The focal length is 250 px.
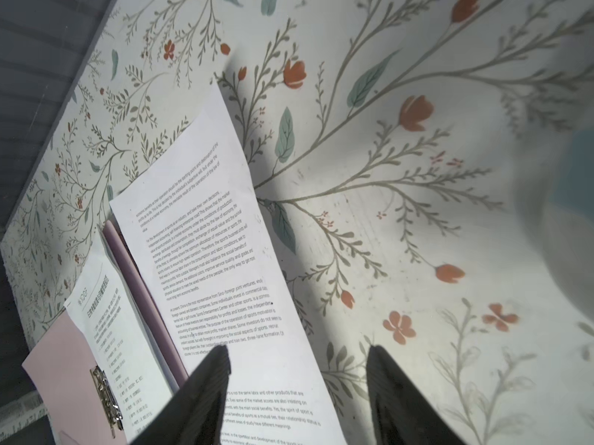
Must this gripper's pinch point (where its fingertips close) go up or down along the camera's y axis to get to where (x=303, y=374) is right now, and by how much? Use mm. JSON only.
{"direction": "down", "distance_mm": 51}

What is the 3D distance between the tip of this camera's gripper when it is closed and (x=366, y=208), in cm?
8.0

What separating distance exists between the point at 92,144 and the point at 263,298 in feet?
0.922

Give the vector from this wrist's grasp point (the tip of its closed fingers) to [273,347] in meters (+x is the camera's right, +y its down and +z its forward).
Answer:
(-0.017, 0.039, 0.095)

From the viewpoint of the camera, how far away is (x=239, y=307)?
204 mm

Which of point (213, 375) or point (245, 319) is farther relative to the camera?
point (245, 319)

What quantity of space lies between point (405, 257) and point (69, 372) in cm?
62.6

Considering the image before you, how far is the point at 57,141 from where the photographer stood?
352mm

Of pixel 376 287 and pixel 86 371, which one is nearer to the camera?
pixel 376 287

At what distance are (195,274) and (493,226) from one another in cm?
21.9

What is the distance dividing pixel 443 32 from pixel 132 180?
287mm

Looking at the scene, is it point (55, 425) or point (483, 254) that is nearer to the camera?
point (483, 254)

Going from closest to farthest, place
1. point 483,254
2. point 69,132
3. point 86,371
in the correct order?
point 483,254, point 69,132, point 86,371

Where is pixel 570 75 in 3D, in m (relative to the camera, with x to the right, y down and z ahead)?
(0.101, -0.051, 0.091)

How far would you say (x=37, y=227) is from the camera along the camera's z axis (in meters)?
0.455

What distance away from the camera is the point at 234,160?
0.176m

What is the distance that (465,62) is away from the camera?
0.106 m

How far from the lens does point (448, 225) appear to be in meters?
0.119

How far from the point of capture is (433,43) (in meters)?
0.111

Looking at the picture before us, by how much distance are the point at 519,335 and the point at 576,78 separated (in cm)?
9.9

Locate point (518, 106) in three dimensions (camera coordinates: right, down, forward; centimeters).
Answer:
(9.0, -4.4, 9.9)

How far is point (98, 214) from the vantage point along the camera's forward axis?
317mm

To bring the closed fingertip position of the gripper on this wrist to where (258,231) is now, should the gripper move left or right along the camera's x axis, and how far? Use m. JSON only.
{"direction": "left", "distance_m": 0.027}

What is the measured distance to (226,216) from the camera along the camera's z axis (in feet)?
0.645

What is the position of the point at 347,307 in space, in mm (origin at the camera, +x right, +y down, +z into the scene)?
(30, 48, 153)

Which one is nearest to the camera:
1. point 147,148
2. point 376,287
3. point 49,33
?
point 376,287

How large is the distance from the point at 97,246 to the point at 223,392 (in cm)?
30.3
